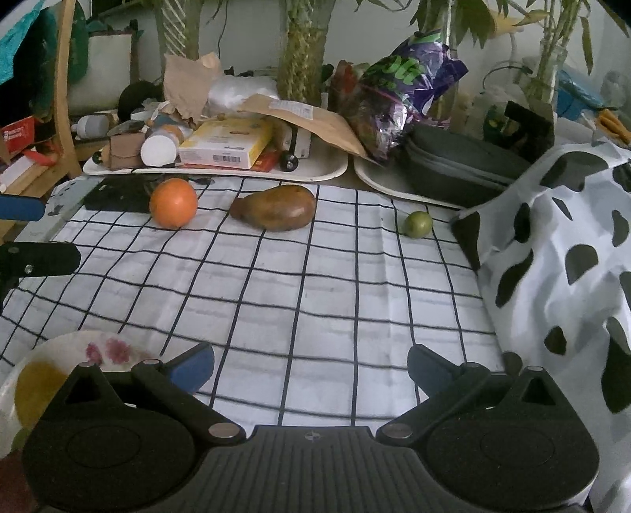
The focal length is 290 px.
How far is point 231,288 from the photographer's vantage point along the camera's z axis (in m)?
0.24

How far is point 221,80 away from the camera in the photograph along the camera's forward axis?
411mm

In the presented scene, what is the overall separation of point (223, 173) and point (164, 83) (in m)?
0.18

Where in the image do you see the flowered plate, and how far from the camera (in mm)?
(79, 351), 160 mm

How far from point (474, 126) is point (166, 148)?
0.51m

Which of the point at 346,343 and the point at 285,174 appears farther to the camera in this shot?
the point at 285,174

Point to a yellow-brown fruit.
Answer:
(37, 389)

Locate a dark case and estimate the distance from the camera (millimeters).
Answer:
[461,166], 291 millimeters

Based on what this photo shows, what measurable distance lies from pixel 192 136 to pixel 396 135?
287 mm

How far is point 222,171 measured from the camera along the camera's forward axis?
1.112 ft

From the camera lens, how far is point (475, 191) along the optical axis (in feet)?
0.99

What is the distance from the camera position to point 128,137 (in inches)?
12.81

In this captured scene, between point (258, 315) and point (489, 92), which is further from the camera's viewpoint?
point (489, 92)

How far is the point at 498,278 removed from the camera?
0.801 feet

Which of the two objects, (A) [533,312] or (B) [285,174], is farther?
(B) [285,174]

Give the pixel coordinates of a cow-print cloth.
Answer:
[572,245]

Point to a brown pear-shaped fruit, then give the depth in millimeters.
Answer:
(276, 207), 274 millimeters

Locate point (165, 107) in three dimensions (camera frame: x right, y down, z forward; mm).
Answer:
(-206, -235, 328)

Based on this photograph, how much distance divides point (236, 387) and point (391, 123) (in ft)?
1.16

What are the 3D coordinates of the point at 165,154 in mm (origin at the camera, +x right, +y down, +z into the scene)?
(-200, -163, 342)

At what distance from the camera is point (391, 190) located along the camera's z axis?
13.45 inches

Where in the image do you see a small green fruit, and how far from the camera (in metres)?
[418,224], 0.292 metres

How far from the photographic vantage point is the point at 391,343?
21.7 cm
